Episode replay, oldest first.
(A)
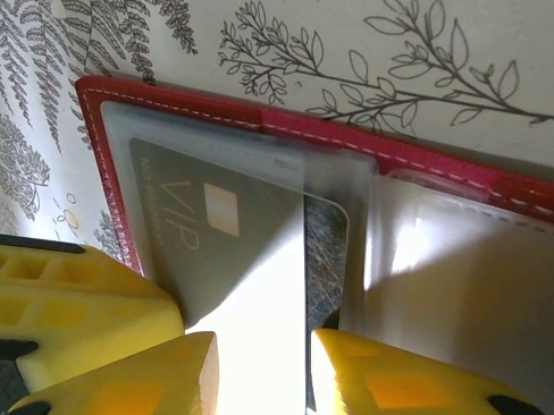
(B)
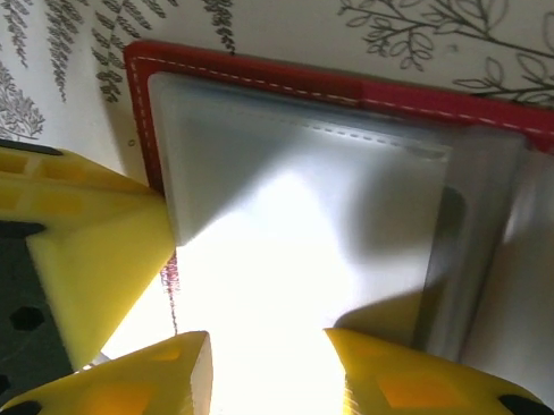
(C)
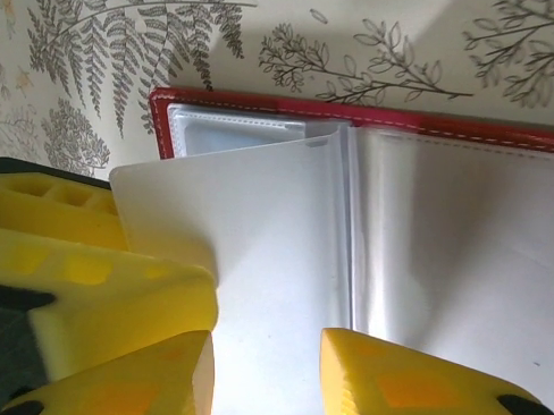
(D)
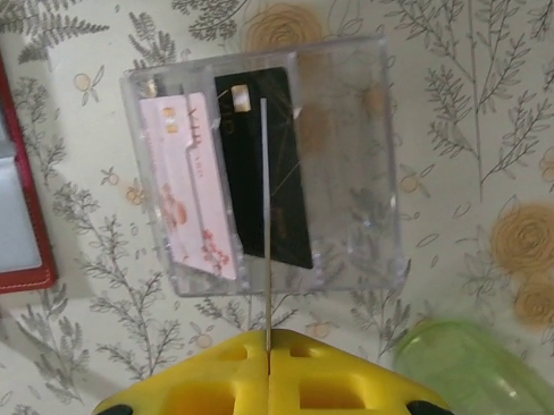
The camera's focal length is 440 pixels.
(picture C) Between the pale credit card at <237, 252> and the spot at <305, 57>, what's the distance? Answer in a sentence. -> A straight line from the pale credit card at <237, 252> to the spot at <305, 57> would be 5.5 centimetres long.
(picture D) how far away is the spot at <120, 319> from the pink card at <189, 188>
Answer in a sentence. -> In the real scene, the pink card at <189, 188> and the spot at <120, 319> are separated by 10.5 centimetres, point to point.
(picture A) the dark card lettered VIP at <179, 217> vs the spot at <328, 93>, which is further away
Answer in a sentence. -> Of the dark card lettered VIP at <179, 217> and the spot at <328, 93>, the more remote from the camera is the dark card lettered VIP at <179, 217>.
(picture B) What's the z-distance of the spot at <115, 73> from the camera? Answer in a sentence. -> The camera sees the spot at <115, 73> at a depth of 10.8 centimetres.
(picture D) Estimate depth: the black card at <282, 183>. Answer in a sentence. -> The camera's distance to the black card at <282, 183> comes out to 18.5 centimetres.
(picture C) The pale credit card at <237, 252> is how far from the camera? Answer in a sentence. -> The pale credit card at <237, 252> appears at a camera distance of 11.5 centimetres.
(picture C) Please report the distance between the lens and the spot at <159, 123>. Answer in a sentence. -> The estimated depth of the spot at <159, 123> from the camera is 16.1 centimetres.
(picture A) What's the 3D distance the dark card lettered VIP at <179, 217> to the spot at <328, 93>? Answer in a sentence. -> The actual distance between the dark card lettered VIP at <179, 217> and the spot at <328, 93> is close to 5.0 centimetres.
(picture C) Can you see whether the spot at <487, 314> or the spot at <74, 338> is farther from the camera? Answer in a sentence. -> Between the spot at <487, 314> and the spot at <74, 338>, the more distant from the lens is the spot at <487, 314>.
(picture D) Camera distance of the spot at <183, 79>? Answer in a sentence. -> The z-distance from the camera to the spot at <183, 79> is 18.6 centimetres.
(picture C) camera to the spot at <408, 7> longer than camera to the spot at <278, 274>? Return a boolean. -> false
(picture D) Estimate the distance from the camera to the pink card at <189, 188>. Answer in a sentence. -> The distance between the lens and the pink card at <189, 188> is 20.5 centimetres.
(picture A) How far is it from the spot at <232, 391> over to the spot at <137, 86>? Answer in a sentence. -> The vector from the spot at <232, 391> to the spot at <137, 86> has a length of 9.1 centimetres.
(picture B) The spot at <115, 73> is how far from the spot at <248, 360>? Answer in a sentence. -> As the crow flies, the spot at <248, 360> to the spot at <115, 73> is 8.4 centimetres.
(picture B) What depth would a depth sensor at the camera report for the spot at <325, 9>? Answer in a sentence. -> The distance between the lens and the spot at <325, 9> is 7.2 centimetres.
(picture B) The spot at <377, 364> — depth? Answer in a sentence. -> In camera coordinates, the spot at <377, 364> has a depth of 7.5 centimetres.
